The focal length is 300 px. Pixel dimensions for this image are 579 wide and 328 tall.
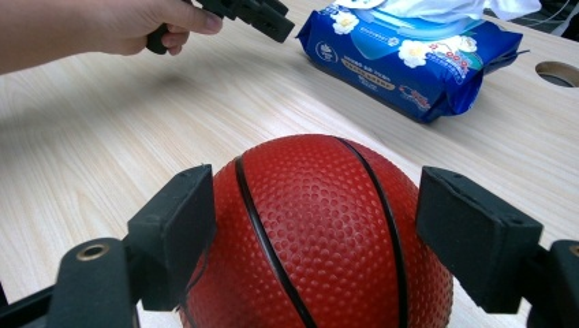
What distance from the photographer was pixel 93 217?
0.780ft

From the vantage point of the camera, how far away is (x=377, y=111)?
0.997 ft

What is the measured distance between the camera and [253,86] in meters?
0.335

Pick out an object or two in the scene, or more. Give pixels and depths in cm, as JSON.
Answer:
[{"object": "dimpled red rubber basketball", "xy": [321, 231], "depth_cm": 8.6}]

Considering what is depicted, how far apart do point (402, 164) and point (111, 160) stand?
265 mm

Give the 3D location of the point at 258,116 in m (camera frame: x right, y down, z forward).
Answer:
(-0.031, -0.048, 0.304)

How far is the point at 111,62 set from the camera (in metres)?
0.379

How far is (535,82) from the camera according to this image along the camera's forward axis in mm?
324

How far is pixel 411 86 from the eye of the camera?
0.254 metres

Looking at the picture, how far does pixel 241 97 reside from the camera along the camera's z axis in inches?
12.78

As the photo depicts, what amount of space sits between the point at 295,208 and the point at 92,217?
0.723 ft

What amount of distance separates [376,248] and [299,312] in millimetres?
28

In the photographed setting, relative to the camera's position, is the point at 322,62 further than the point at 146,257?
Yes

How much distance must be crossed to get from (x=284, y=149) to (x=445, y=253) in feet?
0.206

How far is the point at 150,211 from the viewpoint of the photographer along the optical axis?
0.066 meters

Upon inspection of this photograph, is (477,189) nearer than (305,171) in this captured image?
Yes

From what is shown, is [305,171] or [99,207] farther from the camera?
[99,207]

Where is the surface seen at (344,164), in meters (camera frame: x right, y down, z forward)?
(0.019, 0.000, 0.102)
